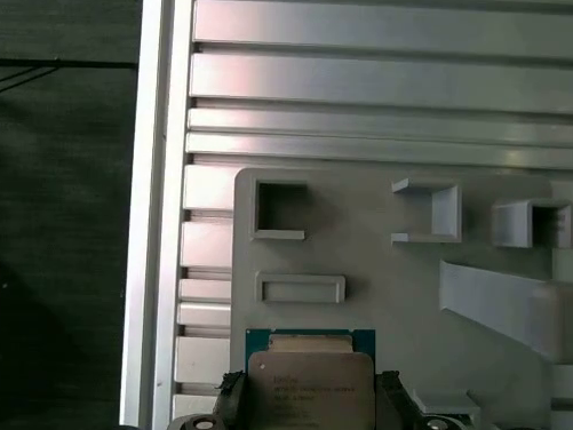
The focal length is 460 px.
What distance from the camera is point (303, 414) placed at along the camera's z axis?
0.152 m

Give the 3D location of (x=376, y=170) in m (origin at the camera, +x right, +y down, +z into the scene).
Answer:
(0.063, -0.031, 0.315)

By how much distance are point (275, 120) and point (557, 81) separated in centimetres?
20.2

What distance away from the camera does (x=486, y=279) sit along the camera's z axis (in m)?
0.243

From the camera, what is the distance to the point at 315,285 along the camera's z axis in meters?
0.298

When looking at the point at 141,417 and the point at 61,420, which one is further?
the point at 61,420

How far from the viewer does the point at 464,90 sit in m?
0.319

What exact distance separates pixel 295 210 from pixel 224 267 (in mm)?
63

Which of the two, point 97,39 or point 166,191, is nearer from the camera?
point 166,191

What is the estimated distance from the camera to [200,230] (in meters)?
0.316

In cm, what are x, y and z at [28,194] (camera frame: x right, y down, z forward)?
(-67.4, -5.2, 116.9)

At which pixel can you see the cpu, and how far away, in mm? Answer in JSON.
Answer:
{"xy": [303, 400], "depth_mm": 152}

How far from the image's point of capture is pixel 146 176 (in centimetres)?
31.6

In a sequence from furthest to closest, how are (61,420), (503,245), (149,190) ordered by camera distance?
(61,420), (149,190), (503,245)

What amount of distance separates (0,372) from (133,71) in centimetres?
84.4

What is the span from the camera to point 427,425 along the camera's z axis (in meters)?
0.111

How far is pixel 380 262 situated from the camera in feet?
1.011

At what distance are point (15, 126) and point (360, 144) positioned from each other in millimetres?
1170
